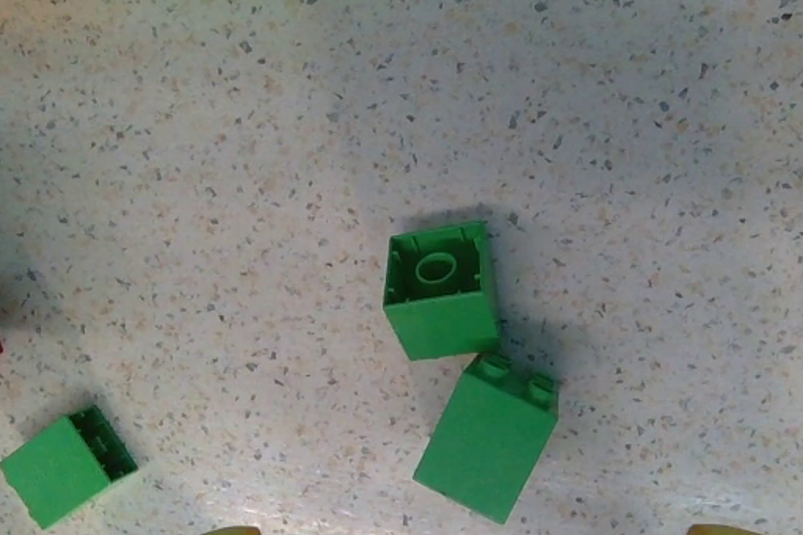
[request] The green lego at [494, 429] is how far from the camera? Round it.
[reply] Roughly 7 in from the viewpoint.
[request] What distance separates the small bright green one-stud brick at [76, 457] from the camera? Round it.
[reply] Approximately 9 in.
[request] In three-dimensional space, how far apart are the green lego at [494, 429] and the small bright green one-stud brick at [76, 457]? Round it.
[reply] They're about 6 in apart.
